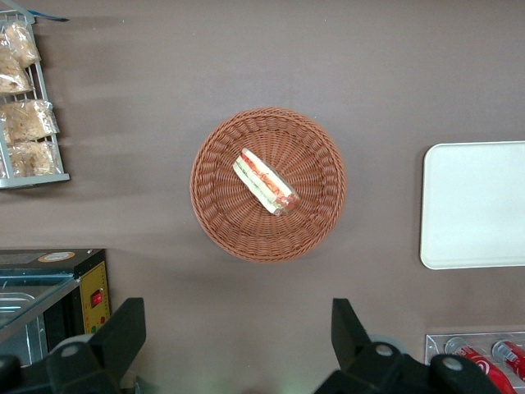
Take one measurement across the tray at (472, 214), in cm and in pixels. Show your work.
Actual span ≈ 25.2 cm
Opposite edges: (472, 143), (472, 267)
Span in the image = 267 - 143 = 124 px
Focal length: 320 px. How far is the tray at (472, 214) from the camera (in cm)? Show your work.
Depth = focal length × actual span / span in the image = 320 × 25.2 / 124 = 65.0 cm
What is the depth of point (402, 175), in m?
0.62
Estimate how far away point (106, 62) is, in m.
0.58
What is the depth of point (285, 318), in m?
0.67
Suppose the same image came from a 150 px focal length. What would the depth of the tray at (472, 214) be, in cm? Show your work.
Depth = focal length × actual span / span in the image = 150 × 25.2 / 124 = 30.5 cm
